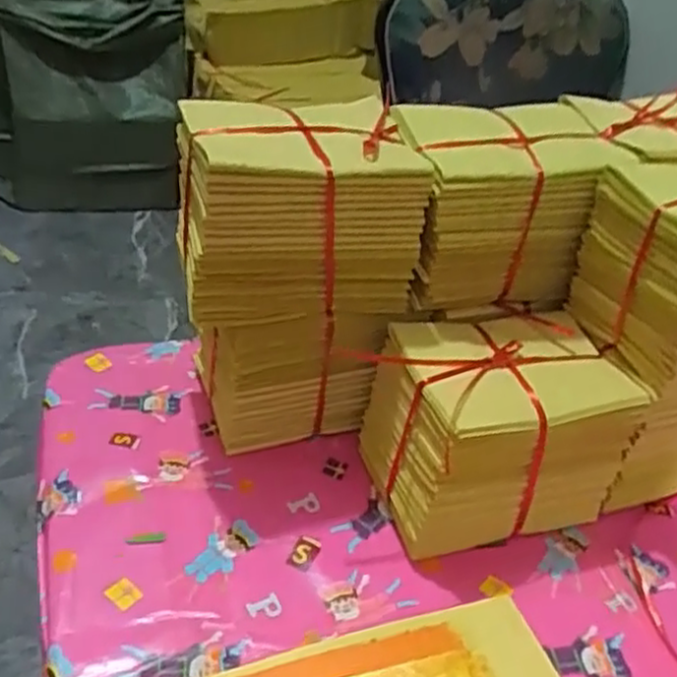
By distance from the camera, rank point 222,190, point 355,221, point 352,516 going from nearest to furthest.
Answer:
point 222,190, point 355,221, point 352,516

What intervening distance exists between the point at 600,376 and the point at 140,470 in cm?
36.2

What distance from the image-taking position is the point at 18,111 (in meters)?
2.359

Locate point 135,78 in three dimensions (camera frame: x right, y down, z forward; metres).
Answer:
(-0.628, -0.805, 2.279)

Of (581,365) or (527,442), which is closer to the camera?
(527,442)

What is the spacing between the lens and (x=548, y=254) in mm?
576

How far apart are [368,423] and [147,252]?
177.4cm

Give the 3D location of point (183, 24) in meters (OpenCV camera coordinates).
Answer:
(-0.417, -0.845, 1.978)

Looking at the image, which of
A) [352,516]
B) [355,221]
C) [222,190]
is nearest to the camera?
[222,190]

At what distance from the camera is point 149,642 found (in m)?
0.472

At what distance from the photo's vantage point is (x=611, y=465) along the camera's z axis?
22.11 inches

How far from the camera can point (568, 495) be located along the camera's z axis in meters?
0.561

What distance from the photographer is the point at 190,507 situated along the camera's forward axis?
21.87 inches

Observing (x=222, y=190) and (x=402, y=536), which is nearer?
(x=222, y=190)

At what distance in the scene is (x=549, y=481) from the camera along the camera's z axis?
54.5cm

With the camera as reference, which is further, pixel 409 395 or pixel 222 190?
pixel 409 395

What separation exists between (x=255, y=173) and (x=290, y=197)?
3.1 cm

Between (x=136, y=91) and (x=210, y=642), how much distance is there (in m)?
2.006

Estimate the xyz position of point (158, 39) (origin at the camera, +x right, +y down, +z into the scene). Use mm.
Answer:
(-510, -848, 2091)

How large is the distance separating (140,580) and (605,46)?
112.7 centimetres

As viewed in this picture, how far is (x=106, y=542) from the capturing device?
0.523 meters

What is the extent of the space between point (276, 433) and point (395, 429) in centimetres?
11.0

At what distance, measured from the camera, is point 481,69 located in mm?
1199
